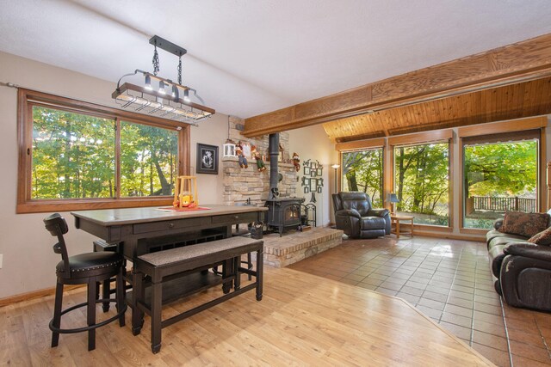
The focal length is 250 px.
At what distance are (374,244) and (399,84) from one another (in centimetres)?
324

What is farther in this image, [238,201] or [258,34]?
[238,201]

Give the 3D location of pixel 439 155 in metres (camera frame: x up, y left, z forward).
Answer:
(0.64, -3.81, 5.83)

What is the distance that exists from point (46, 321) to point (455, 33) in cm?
420

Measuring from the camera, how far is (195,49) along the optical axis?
2.33 metres

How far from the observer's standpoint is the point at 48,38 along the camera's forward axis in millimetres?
2176

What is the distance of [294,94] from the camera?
3.39 metres

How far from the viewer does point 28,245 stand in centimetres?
254

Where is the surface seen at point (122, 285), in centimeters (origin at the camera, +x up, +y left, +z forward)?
(-83, 123, 203)

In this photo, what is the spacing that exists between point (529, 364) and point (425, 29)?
251cm

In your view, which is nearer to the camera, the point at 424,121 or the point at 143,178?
the point at 143,178

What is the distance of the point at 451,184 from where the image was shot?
564 centimetres

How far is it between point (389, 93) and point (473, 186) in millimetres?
4139

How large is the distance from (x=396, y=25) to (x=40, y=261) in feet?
13.2

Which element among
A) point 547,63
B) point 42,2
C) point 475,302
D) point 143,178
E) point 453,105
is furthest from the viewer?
point 453,105

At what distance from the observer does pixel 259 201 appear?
479 centimetres

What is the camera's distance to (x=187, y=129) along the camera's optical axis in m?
3.83

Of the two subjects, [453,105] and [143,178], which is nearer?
[143,178]

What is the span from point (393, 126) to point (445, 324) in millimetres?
5049

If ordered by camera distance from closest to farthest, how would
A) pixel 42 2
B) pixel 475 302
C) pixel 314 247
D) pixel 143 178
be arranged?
pixel 42 2
pixel 475 302
pixel 143 178
pixel 314 247

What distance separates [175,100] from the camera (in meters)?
2.11

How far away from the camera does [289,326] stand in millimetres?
2064

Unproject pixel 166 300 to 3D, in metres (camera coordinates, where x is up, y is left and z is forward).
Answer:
(-0.93, 0.86, 1.99)
